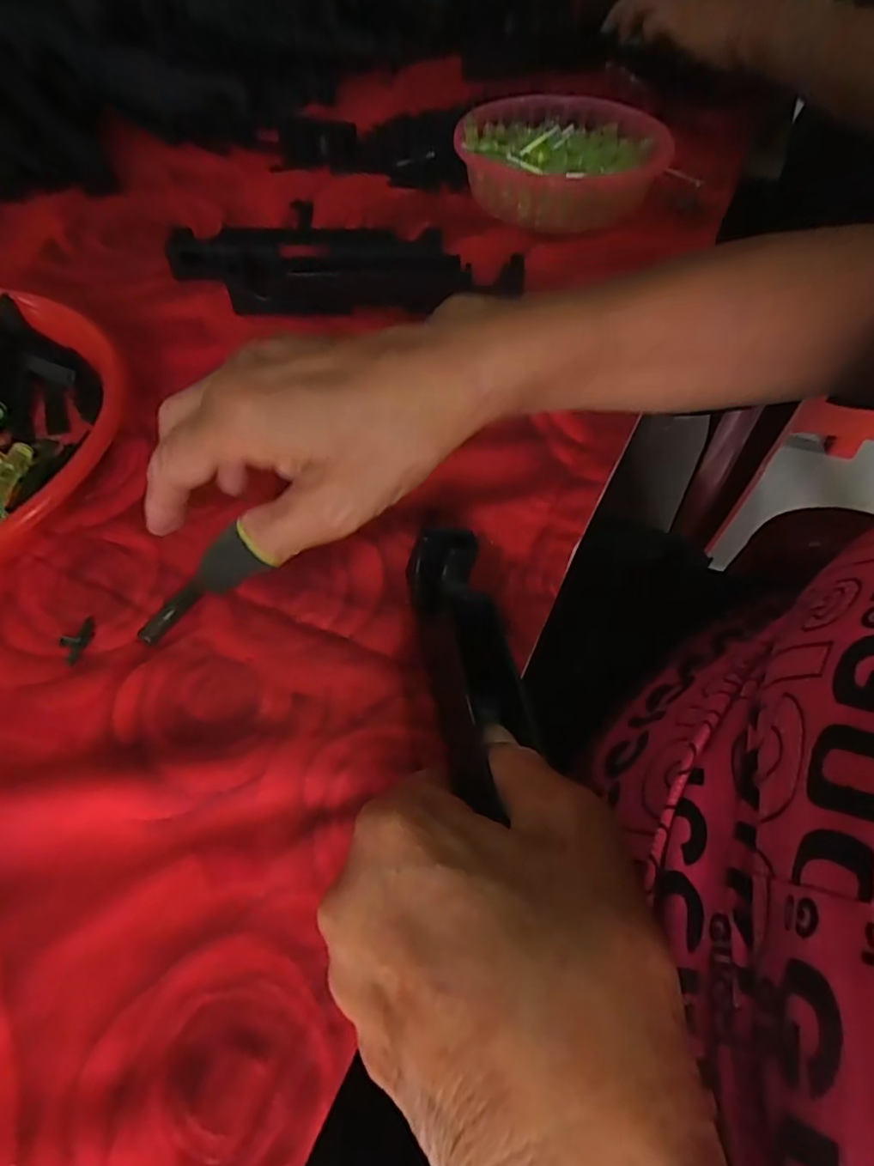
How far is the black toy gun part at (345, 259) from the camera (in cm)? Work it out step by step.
Edges: (166, 259), (524, 259)
Real size ≈ 25.0 cm
Size in pixels = 524 - 166 = 358 px
Focal length ≈ 600 px
Depth = focal length * real size / size in pixels = 600 * 25.0 / 358 = 41.9 cm
